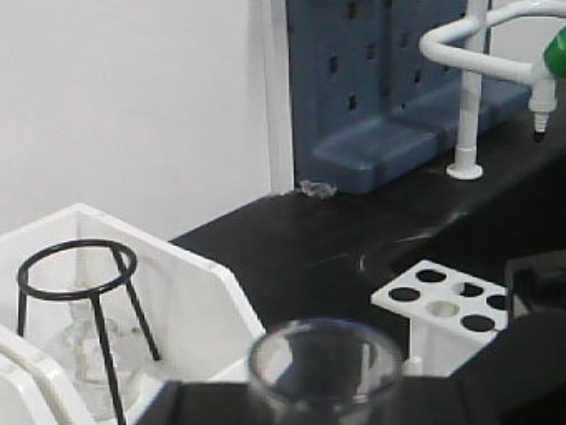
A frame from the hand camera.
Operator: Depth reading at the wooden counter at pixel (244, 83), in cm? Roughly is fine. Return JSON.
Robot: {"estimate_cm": null}
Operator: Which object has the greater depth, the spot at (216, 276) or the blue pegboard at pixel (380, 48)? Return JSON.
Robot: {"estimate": "blue pegboard at pixel (380, 48)"}
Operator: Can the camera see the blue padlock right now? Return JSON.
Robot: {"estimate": false}
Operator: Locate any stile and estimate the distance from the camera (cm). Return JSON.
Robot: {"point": null, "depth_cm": null}
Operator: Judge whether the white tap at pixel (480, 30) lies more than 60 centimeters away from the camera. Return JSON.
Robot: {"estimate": true}
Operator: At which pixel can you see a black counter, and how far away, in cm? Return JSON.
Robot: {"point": [306, 238], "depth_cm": 88}
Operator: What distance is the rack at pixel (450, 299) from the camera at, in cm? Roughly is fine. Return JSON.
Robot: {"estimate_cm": 58}
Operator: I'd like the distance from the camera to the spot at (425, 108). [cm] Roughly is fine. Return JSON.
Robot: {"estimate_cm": 109}
